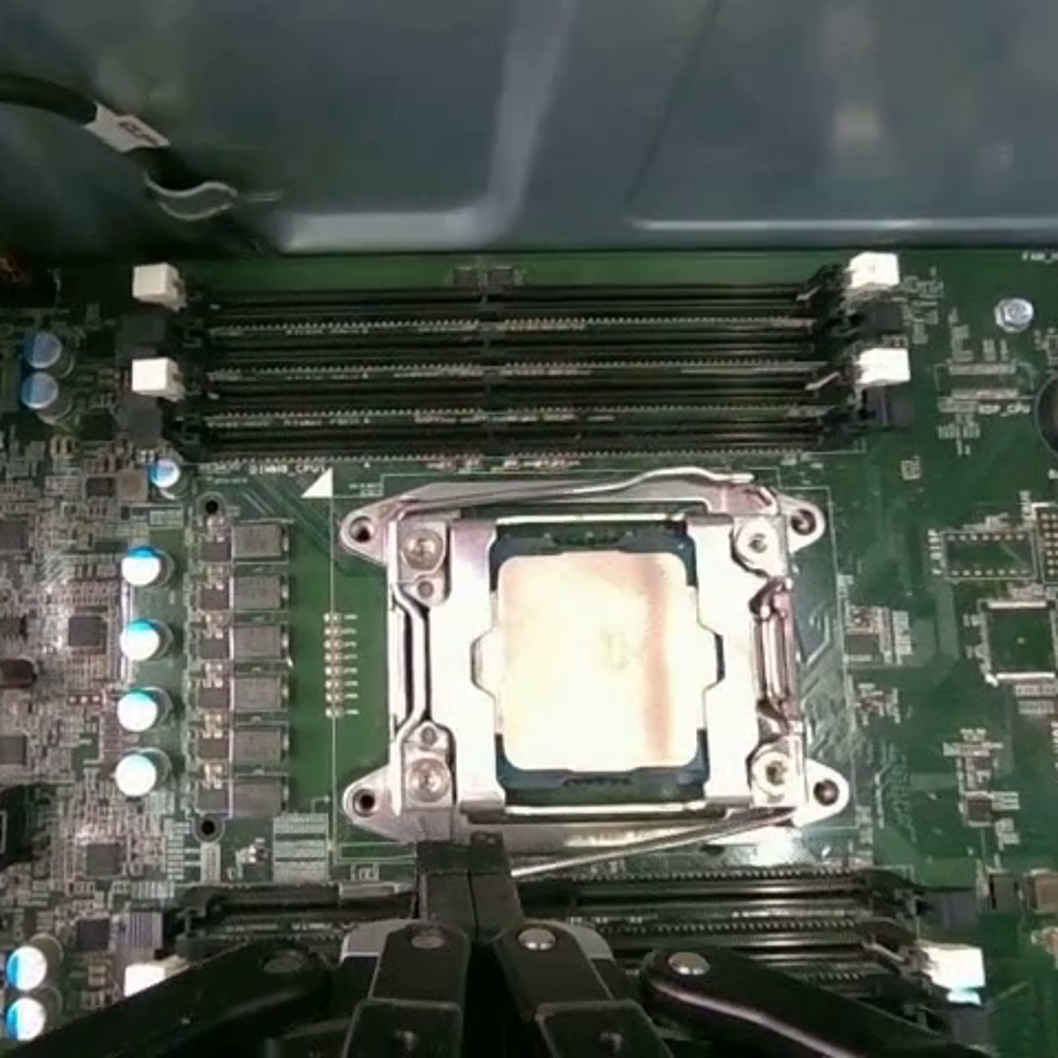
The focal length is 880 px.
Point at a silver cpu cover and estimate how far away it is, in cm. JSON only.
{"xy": [618, 662], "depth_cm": 17.4}
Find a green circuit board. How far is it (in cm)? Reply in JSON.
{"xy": [959, 585], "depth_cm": 18.5}
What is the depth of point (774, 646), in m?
0.177
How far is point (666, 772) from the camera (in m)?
0.173
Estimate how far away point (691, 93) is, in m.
0.146
